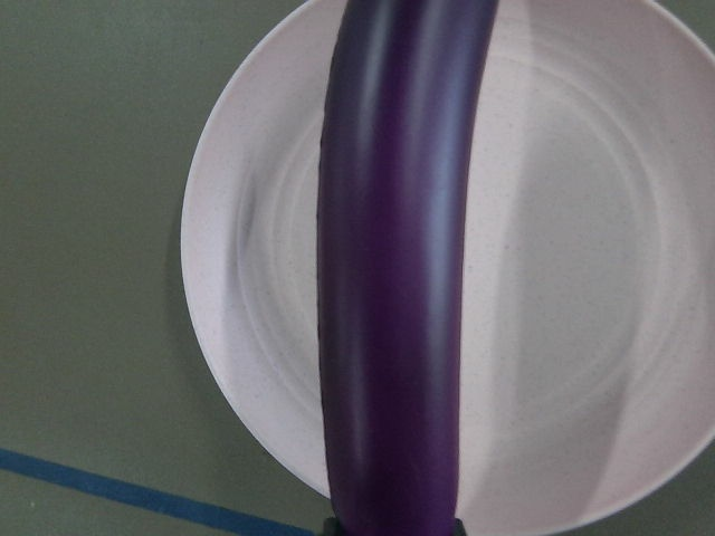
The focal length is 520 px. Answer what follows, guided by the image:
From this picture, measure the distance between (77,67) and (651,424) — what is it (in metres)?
0.31

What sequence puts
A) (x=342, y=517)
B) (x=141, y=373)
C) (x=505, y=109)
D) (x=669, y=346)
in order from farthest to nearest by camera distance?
(x=141, y=373) → (x=505, y=109) → (x=669, y=346) → (x=342, y=517)

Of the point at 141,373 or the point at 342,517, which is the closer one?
the point at 342,517

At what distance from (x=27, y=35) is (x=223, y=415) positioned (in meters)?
0.22

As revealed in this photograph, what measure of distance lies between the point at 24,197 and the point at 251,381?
0.16 m

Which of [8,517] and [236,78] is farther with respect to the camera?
[8,517]

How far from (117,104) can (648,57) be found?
0.791 feet

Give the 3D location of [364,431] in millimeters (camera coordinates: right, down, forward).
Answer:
(1, 32, 105)

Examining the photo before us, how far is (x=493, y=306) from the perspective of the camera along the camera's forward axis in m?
0.22

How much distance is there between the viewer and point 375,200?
9.7cm

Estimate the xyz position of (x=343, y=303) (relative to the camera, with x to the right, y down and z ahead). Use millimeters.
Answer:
(-3, 6, 101)

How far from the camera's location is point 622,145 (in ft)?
0.70

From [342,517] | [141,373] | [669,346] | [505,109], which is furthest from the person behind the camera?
[141,373]

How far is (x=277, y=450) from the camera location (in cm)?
20.9

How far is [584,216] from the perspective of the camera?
217mm

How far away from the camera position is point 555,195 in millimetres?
219

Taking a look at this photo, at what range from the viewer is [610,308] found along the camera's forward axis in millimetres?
213

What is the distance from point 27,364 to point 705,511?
1.041 feet

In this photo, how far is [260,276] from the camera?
235 millimetres

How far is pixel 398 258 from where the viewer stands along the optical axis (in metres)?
0.10

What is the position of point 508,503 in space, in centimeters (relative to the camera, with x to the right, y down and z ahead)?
(5.8, 8.9, 20.0)

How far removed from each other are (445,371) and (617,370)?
130 millimetres

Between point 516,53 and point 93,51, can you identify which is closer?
point 516,53
